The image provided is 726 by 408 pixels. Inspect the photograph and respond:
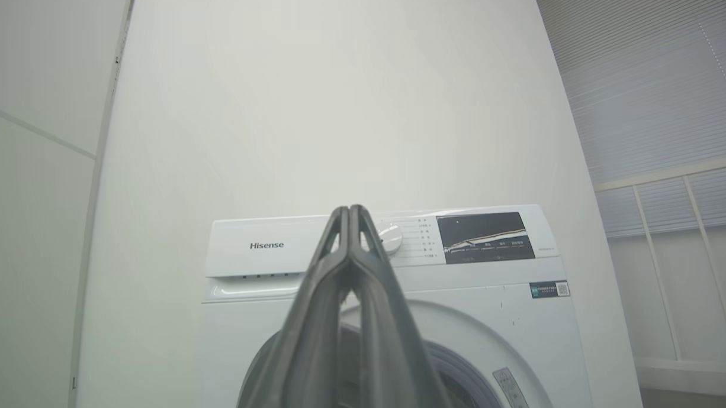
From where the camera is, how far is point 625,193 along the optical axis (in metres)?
1.501

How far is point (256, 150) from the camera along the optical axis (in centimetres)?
111.4

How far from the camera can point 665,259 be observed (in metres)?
1.401

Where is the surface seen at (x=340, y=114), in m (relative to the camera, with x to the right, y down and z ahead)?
(-0.094, -0.365, 1.179)

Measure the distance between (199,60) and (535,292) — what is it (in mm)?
1406

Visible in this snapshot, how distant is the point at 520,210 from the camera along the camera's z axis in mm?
535

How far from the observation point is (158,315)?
0.964m

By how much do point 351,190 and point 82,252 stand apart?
0.972 m

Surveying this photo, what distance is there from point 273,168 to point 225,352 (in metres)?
0.772

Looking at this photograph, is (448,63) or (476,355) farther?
(448,63)

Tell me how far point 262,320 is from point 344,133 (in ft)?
2.800

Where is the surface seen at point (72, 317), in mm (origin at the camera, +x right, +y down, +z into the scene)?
(-977, 385, 919)

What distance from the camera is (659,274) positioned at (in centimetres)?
142.0

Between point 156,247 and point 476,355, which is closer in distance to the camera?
point 476,355

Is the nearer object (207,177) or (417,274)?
(417,274)

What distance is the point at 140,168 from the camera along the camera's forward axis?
3.474ft

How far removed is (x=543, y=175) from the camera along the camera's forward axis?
102.6 centimetres

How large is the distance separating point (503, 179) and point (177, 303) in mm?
1240

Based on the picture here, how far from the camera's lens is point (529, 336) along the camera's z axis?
0.477m

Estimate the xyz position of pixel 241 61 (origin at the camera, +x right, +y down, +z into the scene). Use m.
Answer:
(-0.515, -0.600, 1.192)

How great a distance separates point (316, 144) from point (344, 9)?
0.641 m
